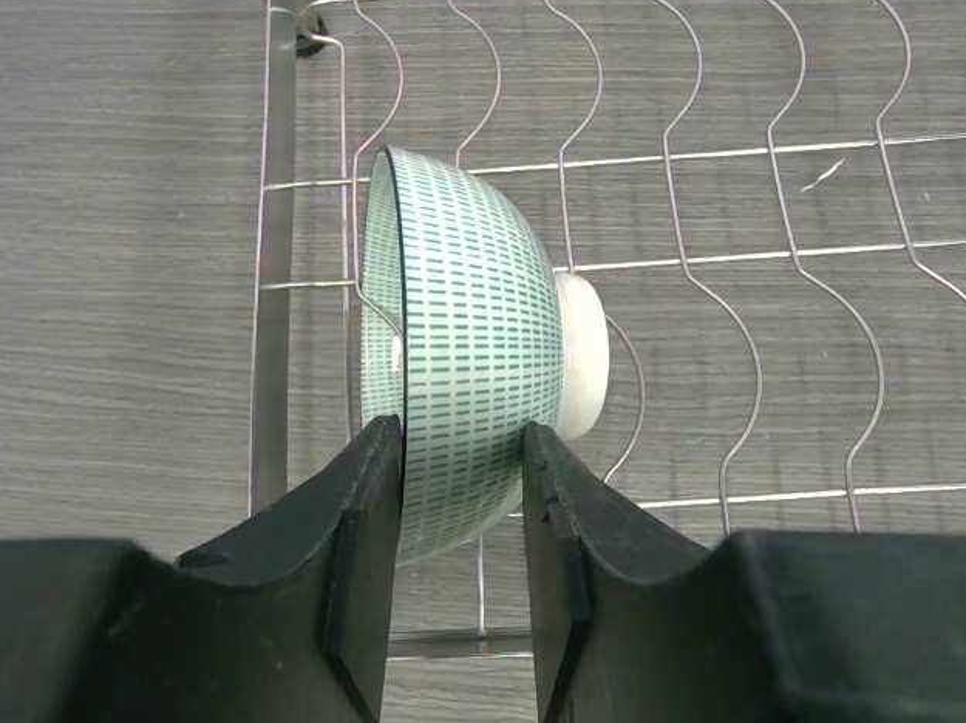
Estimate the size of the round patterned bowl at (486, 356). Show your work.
Real size ≈ 8.3 cm
Opposite edges: (484, 183), (484, 530)
Size in the image = 530 - 183 = 347 px
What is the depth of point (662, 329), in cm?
27.1
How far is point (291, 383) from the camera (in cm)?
27.6
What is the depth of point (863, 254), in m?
0.273
